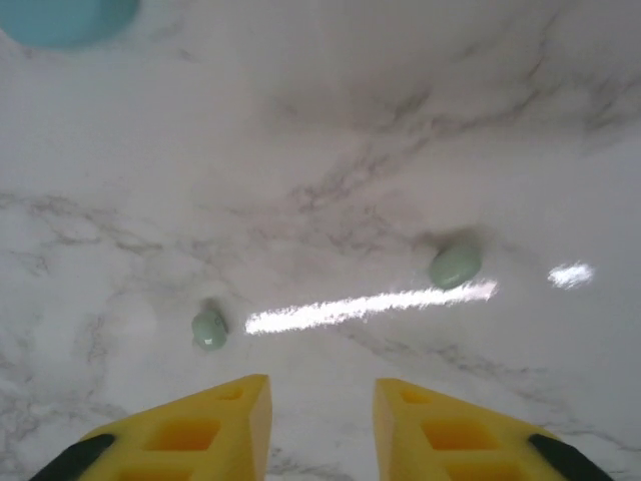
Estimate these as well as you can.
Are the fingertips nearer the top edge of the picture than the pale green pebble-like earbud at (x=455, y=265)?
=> no
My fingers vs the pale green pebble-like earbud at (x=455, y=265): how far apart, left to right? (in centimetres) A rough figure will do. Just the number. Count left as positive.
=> -5
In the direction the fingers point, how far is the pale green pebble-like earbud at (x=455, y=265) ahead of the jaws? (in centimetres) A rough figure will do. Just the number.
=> 7
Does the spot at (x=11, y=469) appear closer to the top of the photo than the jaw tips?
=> no
